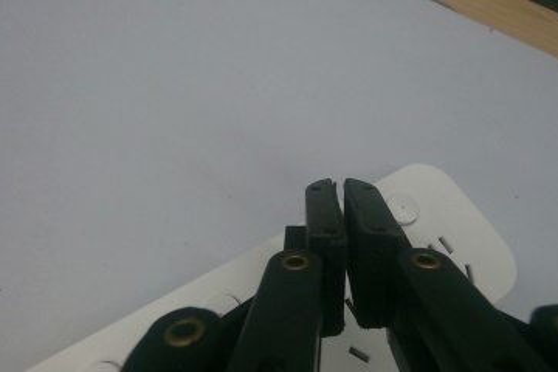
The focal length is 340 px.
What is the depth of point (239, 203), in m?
0.17
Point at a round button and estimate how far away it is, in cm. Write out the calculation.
Location: (403, 205)
Endpoints: (396, 192), (412, 223)
Size in the image = √((412 - 396)² + (223 - 192)²) = 35 px
Real size ≈ 1.5 cm
Distance from the camera = focal length · real size / size in the image = 340 · 1.5 / 35 = 14.6 cm
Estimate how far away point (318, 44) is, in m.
0.24
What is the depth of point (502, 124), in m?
0.22
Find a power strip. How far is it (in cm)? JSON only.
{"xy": [440, 219], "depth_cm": 14.8}
